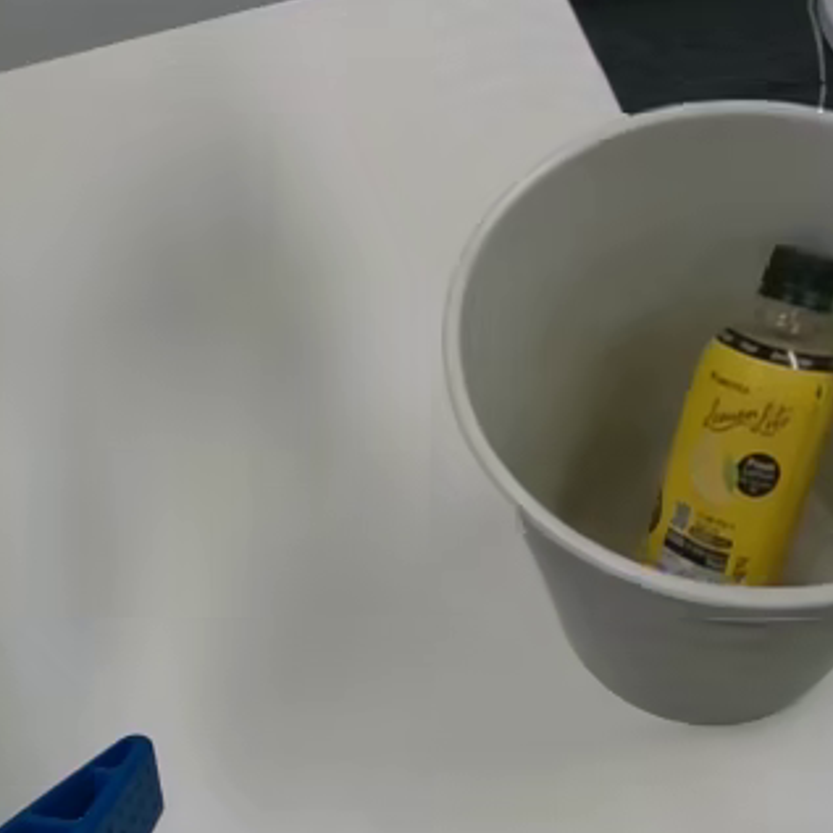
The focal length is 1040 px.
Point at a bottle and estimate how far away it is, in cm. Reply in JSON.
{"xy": [747, 445], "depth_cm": 42.9}
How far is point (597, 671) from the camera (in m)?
0.511
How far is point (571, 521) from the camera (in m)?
0.543
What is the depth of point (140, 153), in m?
0.737
